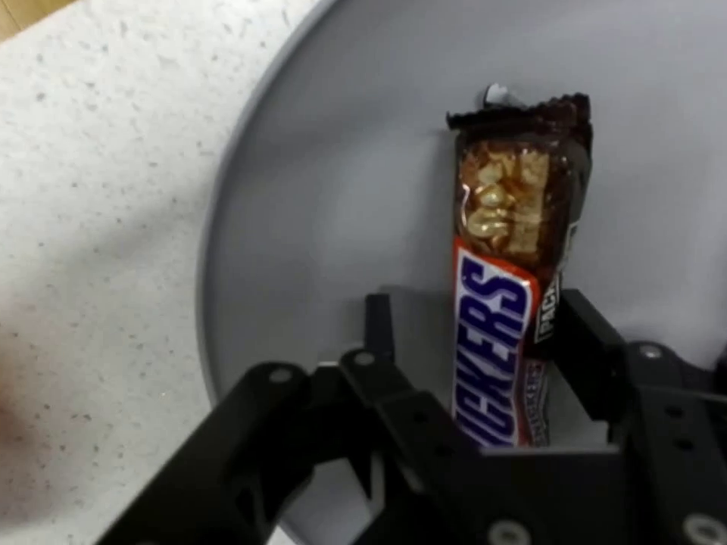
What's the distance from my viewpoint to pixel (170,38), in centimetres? 15.5 centimetres
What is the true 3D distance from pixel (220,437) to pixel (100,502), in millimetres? 165 millimetres
